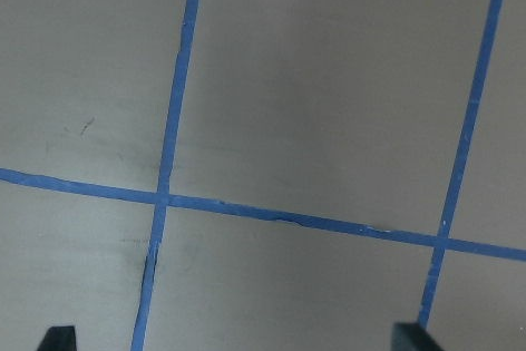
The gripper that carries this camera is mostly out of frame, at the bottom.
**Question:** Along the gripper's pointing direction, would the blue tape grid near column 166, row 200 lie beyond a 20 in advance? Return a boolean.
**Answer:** false

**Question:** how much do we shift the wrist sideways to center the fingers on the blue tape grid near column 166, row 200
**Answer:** 1.3 in left, more or less.

